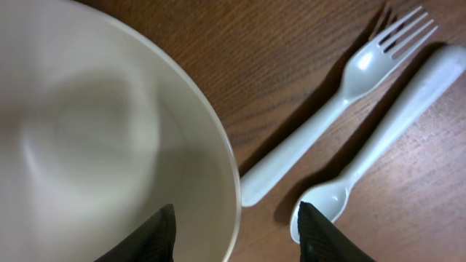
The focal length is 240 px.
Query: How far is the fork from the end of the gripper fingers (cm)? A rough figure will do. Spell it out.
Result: Twelve centimetres
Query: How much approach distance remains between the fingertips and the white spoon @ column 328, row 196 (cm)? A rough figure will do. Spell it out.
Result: Six centimetres
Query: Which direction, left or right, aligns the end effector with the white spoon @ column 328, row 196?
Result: Right
